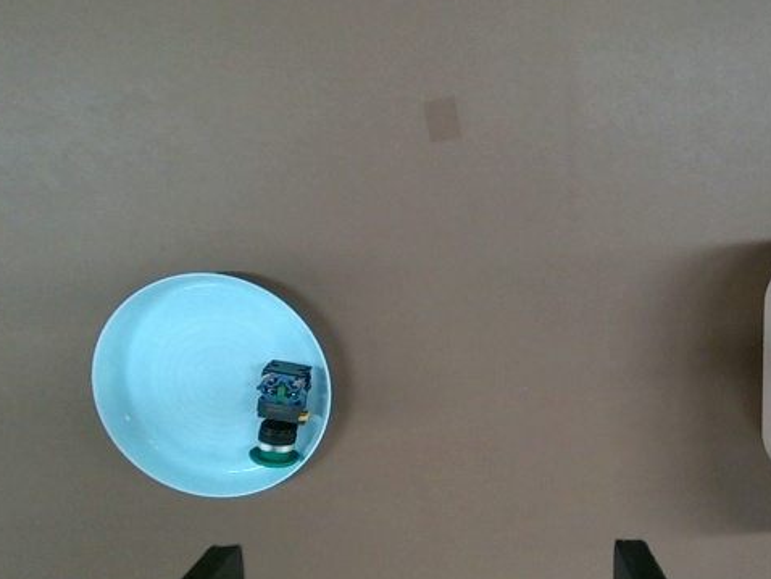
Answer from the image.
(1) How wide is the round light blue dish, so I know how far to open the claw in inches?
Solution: approximately 7.2 inches
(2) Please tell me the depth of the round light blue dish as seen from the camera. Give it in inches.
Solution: approximately 19.5 inches
